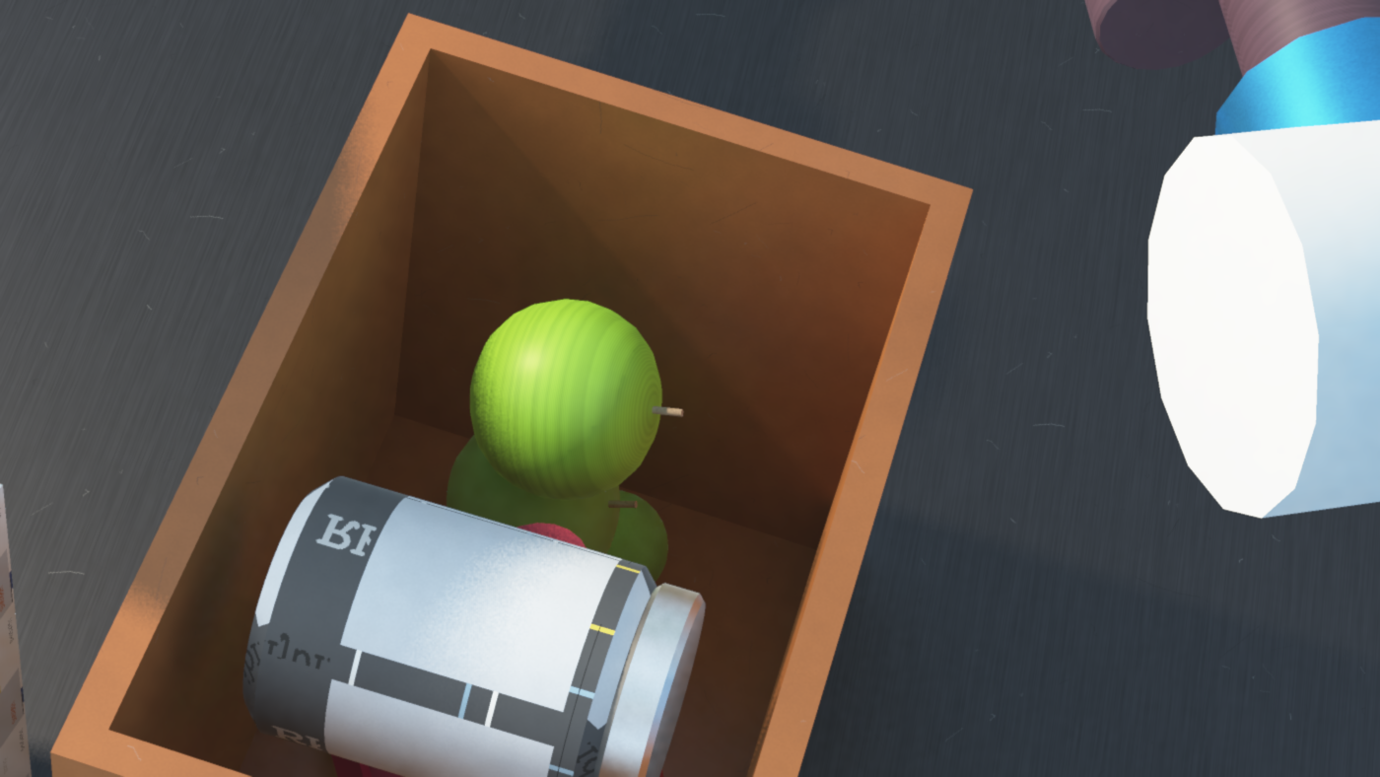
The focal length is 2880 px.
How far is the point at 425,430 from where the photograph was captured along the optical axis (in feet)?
3.74

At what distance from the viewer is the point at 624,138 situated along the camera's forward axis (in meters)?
0.97

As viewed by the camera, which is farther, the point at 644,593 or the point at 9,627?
the point at 9,627

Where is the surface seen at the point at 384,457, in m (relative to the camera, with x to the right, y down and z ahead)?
(-0.120, 0.027, 1.130)

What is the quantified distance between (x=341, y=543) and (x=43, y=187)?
1.330ft

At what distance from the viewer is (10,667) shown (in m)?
0.94

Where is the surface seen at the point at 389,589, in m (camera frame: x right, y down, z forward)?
(-0.087, 0.058, 0.832)

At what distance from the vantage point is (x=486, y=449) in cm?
95.4

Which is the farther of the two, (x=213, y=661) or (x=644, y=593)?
(x=213, y=661)

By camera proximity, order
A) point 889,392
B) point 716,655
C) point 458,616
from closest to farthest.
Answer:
point 458,616, point 889,392, point 716,655

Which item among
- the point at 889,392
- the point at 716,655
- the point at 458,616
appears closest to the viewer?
the point at 458,616

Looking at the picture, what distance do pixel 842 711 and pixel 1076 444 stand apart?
16.8 cm

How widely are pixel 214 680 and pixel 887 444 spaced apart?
0.23 m

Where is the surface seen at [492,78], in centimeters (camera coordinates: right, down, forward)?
(-6.7, -10.5, 97.0)

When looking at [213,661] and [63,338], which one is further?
[63,338]

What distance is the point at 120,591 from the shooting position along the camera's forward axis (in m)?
1.08

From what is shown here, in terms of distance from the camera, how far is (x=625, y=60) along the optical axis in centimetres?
127.2

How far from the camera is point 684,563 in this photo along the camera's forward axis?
3.676ft

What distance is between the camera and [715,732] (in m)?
1.08

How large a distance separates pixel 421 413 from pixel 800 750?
1.141 feet

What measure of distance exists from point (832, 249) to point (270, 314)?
20.5 centimetres

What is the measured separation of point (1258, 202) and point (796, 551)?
0.41 metres

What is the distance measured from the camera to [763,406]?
1070mm
